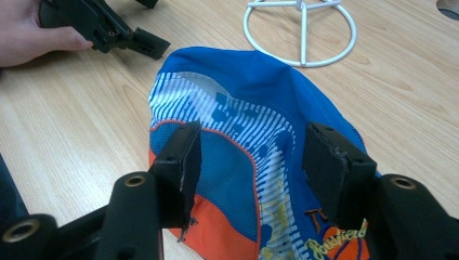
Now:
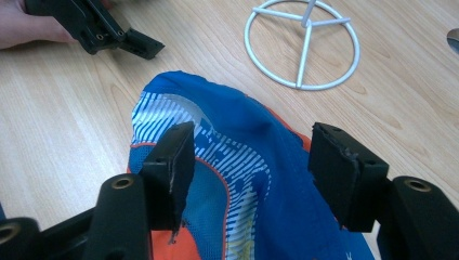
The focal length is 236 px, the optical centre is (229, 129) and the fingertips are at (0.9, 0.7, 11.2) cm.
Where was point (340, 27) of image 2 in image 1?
[332, 10]
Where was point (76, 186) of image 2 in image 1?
[98, 182]
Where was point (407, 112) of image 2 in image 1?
[414, 74]
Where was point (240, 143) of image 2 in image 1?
[258, 106]
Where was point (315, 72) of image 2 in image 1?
[316, 50]
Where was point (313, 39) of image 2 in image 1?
[309, 23]
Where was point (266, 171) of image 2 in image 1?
[289, 129]
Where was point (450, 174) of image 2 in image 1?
out of view
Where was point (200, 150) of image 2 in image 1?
[219, 123]
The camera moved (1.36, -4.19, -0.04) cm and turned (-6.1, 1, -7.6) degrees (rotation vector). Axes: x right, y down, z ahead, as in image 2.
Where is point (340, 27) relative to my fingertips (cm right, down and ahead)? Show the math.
Match in image 1: (332, 10)
Lens distortion: small
Without the rotation = (332, 10) rotated by (6.1, -1, 7.6) degrees = (350, -7)
Parallax in y = -7 - 27 = -34 px
Pixels from centre = -7 - 129 = -136 px
Depth = (focal length * move down - pixels from centre * move ahead) / parallax = (236 * (-4.19) - (-136) * (-0.04)) / (-34) = (-988.84 - 5.44) / (-34) = -994.28 / (-34) = 29.2 cm
Right of the camera ≈ 13.9 cm
Down from the camera ≈ -12.7 cm
Offset = (right, down, depth) - fingertips = (13.9, -12.7, 29.2) - (0.9, 0.7, 11.2) = (13.0, -13.4, 18.0) cm
Is that point where the fingertips would close? no
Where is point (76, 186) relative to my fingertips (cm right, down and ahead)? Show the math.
Match in image 1: (98, 182)
Lens distortion: small
Without the rotation = (98, 182) rotated by (6.1, -1, 7.6) degrees = (90, 139)
Parallax in y = 139 - 186 = -47 px
Pixels from centre = 139 - 129 = 10 px
Depth = (focal length * move down - pixels from centre * move ahead) / parallax = (236 * (-4.19) - 10 * (-0.04)) / (-47) = (-988.84 - (-0.4)) / (-47) = -988.44 / (-47) = 21.0 cm
Right of the camera = (x - centre x) * depth / focal length = (76 - 229) * 21.0 / 236 = -13.6 cm
Down from the camera = (y - centre y) * depth / focal length = (186 - 129) * 21.0 / 236 = 5.1 cm
Offset = (right, down, depth) - fingertips = (-13.6, 5.1, 21.0) - (0.9, 0.7, 11.2) = (-14.5, 4.4, 9.8) cm
Is that point where the fingertips would close? no
